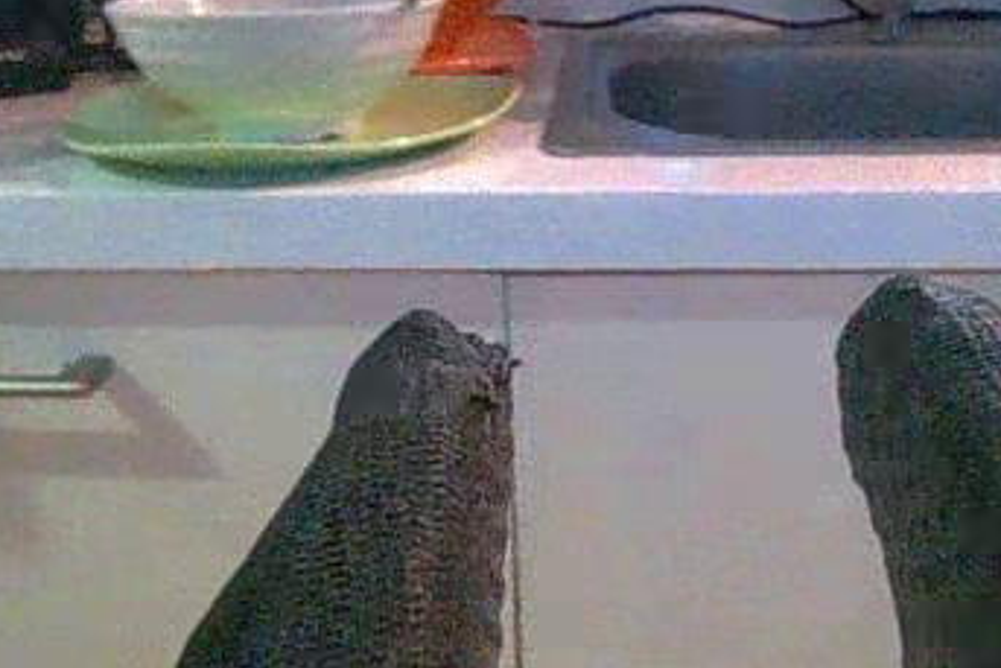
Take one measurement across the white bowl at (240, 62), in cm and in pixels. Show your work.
True span ≈ 12.2 cm
Opposite edges: (135, 62), (412, 62)
Span in the image = 412 - 135 = 277 px
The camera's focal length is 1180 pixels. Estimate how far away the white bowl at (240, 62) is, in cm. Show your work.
Depth = focal length · true span / span in the image = 1180 · 12.2 / 277 = 52.0 cm
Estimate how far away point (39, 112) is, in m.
0.672
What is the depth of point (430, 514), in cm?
7.3
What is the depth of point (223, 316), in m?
0.511
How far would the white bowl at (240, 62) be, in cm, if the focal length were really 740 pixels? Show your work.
Depth = focal length · true span / span in the image = 740 · 12.2 / 277 = 32.6 cm
